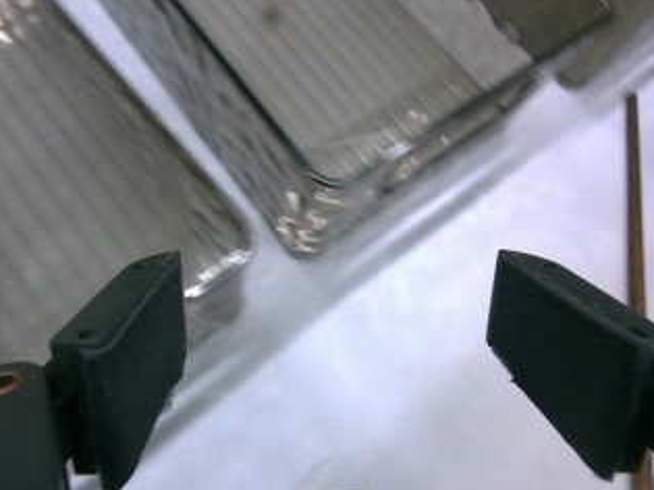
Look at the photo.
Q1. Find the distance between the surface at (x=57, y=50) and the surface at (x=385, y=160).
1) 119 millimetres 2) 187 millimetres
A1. 2

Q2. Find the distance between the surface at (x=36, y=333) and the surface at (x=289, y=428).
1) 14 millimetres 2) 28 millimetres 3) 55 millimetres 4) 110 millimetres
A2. 4

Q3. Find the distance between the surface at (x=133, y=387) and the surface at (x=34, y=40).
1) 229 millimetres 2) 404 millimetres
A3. 1

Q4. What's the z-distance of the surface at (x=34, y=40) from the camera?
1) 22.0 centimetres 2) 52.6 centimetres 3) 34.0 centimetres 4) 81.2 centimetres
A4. 1

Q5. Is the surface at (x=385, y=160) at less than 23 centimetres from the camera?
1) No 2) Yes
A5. 2

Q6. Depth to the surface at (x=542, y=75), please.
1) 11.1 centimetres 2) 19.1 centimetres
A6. 2

